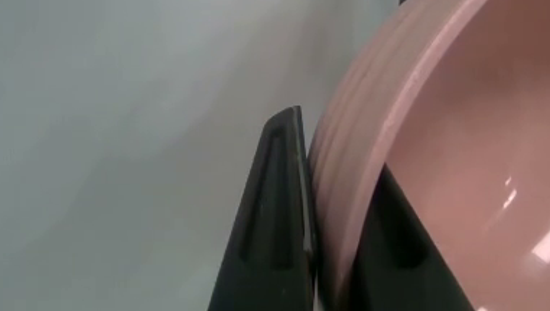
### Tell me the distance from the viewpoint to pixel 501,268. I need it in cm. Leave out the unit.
16.6

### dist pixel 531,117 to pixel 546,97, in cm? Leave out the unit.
0.8

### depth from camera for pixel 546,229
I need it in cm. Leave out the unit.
16.6

